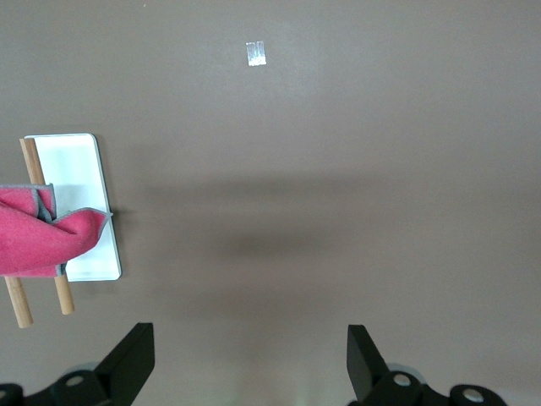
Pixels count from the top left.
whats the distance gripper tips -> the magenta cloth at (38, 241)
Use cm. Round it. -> 34
